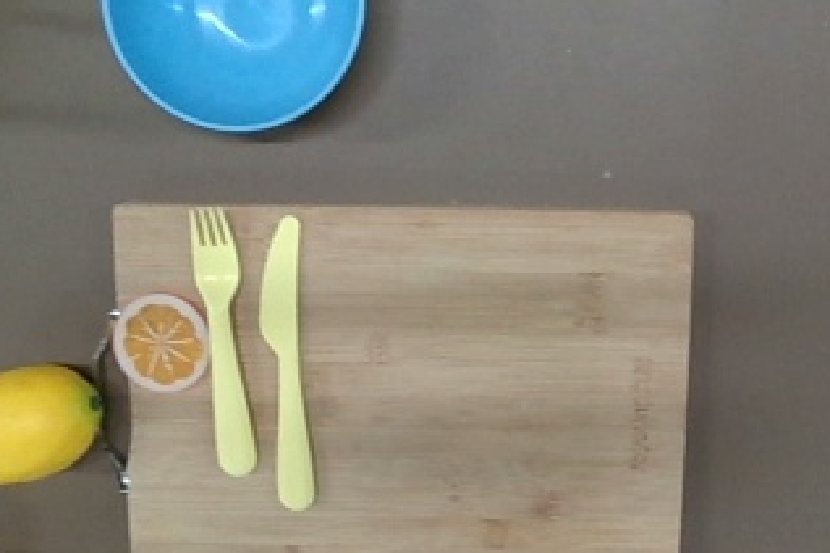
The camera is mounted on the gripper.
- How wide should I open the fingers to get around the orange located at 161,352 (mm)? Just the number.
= 53
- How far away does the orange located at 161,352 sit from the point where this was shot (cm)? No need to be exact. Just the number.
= 58
